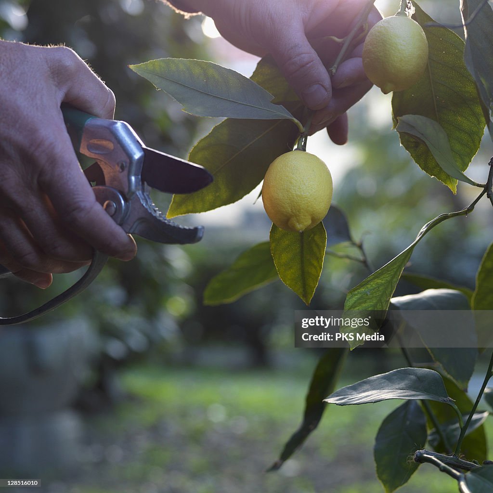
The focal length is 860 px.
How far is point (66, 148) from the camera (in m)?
0.597
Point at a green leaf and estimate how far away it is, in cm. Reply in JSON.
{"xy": [442, 101], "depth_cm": 66.6}
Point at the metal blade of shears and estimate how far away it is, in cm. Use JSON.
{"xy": [172, 173], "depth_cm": 63.8}
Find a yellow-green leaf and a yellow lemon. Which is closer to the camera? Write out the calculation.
Yellow-green leaf: pixel (300, 258), depth ~ 69.4 cm
Yellow lemon: pixel (297, 190), depth ~ 61.6 cm
Comparison: 61.6 < 69.4
Answer: yellow lemon
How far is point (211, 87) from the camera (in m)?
0.622
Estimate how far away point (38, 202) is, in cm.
62.2
